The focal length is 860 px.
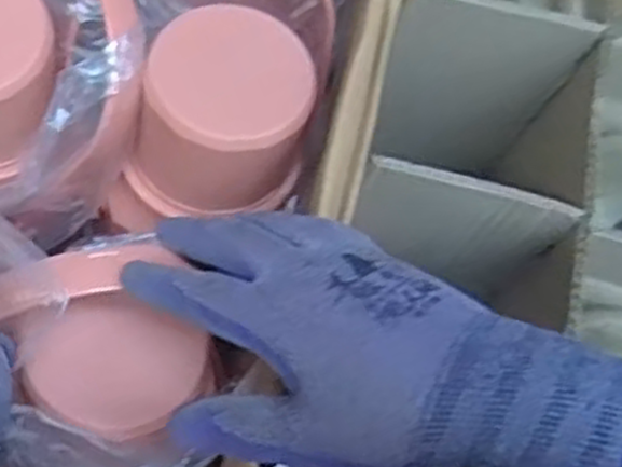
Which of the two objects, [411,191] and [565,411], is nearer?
[565,411]

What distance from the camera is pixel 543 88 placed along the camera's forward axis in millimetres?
725

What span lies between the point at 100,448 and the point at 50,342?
0.06 meters

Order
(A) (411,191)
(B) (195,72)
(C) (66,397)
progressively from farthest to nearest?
(A) (411,191)
(B) (195,72)
(C) (66,397)

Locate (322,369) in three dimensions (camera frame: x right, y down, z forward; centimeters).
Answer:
(0.2, 5.0, 32.3)

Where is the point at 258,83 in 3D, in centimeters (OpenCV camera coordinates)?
(-3.5, -8.7, 51.2)

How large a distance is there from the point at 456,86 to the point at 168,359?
0.40m

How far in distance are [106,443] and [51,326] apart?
0.06 metres

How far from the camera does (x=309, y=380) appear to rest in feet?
1.07

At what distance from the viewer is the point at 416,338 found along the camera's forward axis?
0.33 meters

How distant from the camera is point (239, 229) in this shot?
38.0 cm

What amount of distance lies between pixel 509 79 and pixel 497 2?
83 mm

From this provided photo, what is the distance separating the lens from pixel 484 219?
1.971 ft

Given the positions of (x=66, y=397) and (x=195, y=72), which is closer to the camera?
(x=66, y=397)

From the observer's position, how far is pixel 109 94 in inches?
19.30

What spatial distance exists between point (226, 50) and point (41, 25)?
0.366 feet

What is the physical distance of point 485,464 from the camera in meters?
0.32

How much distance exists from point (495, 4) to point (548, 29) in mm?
43

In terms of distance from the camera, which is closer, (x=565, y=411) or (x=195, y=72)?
(x=565, y=411)

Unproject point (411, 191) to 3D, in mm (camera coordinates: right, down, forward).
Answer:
(59, -26, 589)

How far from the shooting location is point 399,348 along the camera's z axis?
0.32 meters

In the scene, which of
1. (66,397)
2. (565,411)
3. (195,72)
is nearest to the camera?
(565,411)

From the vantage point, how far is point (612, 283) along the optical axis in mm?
629
